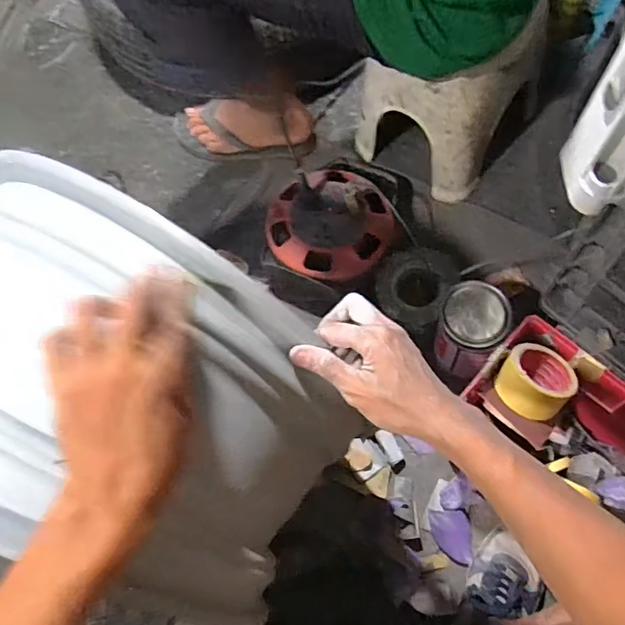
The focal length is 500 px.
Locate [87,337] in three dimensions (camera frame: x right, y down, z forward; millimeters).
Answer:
(-133, 20, 332)

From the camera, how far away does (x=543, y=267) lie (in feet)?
2.731

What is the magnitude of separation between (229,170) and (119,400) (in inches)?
28.60

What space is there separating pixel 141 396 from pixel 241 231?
2.608 feet

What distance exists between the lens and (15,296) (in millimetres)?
519

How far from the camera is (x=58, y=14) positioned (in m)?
1.169

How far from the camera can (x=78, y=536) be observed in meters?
0.287

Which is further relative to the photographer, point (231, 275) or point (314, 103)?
point (314, 103)

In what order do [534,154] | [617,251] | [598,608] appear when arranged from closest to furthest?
[598,608]
[617,251]
[534,154]

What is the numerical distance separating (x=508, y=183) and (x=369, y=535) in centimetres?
68.2

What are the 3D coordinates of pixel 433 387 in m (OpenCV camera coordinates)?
(0.095, 0.059, 0.377)

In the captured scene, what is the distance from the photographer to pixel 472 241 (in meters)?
0.870

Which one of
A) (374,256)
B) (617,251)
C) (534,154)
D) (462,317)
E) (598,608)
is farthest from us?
(534,154)

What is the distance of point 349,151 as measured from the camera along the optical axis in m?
0.986

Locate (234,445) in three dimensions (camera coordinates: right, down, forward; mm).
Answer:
(-61, 110, 406)

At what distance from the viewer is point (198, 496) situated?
38.6 centimetres

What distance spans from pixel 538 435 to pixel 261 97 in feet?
2.322

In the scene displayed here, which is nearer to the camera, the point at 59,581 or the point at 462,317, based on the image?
the point at 59,581

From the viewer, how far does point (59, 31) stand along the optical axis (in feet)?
3.805

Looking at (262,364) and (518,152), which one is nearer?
(262,364)

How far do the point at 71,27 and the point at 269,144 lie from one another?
499 millimetres

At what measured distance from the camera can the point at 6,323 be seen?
20.32 inches

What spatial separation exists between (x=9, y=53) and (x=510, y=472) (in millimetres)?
1226
